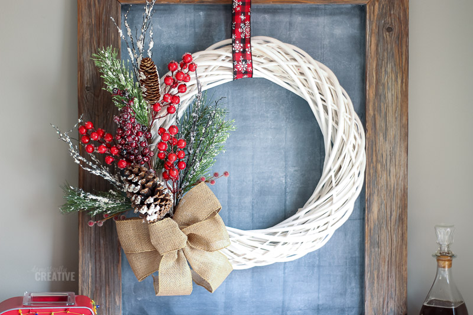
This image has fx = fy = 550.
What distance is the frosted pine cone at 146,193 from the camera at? Approximately 38.9 inches.
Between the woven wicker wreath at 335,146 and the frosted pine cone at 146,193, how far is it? I'd say 15.4 inches.
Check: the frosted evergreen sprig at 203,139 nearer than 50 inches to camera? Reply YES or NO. YES
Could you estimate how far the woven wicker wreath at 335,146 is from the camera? Roughly 43.6 inches.
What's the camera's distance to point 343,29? Somewhere near 46.1 inches.
